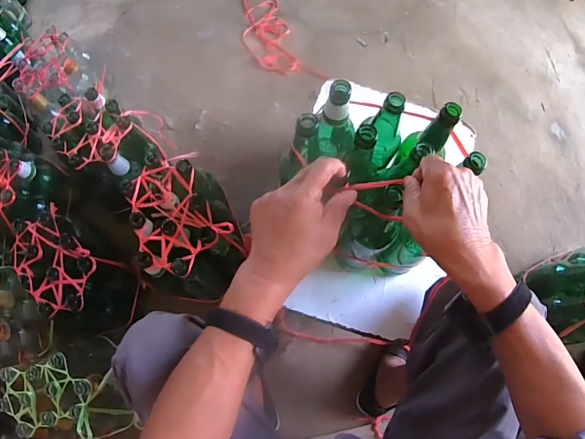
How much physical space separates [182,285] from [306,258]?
410 millimetres

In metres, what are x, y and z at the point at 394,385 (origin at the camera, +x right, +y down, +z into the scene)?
(0.203, 0.333, 0.748)

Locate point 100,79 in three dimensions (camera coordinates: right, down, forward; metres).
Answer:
(-0.513, -0.369, 0.947)

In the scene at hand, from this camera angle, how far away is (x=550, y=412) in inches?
10.64

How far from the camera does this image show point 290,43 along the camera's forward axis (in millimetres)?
1085

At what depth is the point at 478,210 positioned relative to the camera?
1.153ft

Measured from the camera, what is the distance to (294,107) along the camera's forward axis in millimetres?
1012

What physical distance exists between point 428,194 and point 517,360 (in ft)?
0.573

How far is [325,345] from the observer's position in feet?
2.704

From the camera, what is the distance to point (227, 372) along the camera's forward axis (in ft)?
1.138

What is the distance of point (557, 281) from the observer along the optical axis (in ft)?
2.425

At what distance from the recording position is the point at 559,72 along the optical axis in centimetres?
109.5

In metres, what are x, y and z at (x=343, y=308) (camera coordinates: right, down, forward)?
(0.082, 0.146, 0.648)

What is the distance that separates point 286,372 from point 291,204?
52.0 centimetres

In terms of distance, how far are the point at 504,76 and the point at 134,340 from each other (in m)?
1.203

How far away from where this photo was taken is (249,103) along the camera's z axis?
1019 mm

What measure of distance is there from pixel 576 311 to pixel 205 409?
0.742 metres
